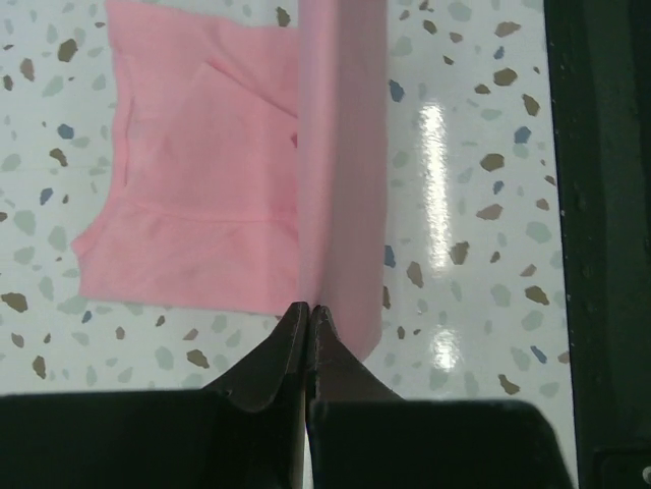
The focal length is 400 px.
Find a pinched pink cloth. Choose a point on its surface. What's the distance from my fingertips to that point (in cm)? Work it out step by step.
Where the fingertips would meet: pixel (310, 313), depth: about 14.8 cm
Pinched pink cloth: pixel (222, 216), depth: about 32.4 cm
Forward = object depth - fingertip depth = 32.4 - 14.8 = 17.6 cm
Right of the fingertips: about -8.2 cm
Down from the fingertips: about -5.0 cm
Straight-line distance = sqrt(forward^2 + right^2 + down^2) = sqrt(17.6^2 + (-8.2)^2 + (-5.0)^2) = 20.0 cm
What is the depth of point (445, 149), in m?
0.319
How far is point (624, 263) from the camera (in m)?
0.303
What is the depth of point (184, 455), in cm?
3.1
